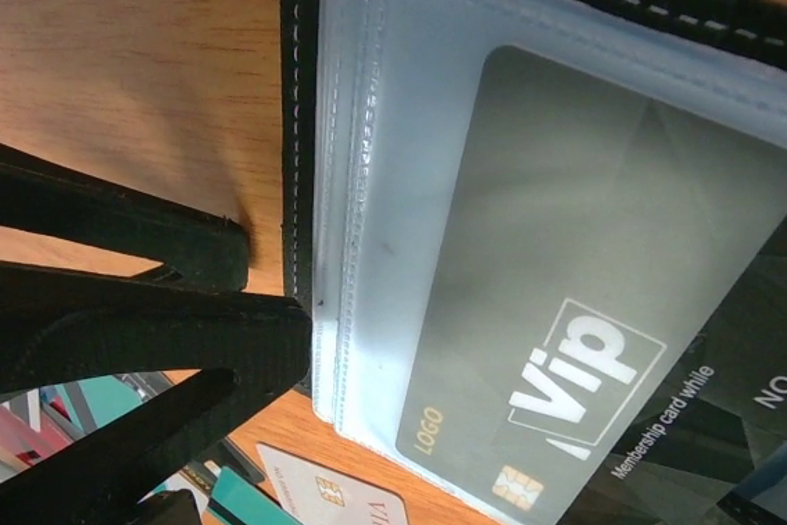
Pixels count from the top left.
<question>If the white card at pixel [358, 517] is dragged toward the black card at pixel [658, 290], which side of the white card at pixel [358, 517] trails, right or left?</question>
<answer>left</answer>
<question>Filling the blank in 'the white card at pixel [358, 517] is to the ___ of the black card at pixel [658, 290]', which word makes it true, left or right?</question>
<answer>left</answer>
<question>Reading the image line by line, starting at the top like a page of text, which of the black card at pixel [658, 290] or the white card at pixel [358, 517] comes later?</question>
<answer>the white card</answer>
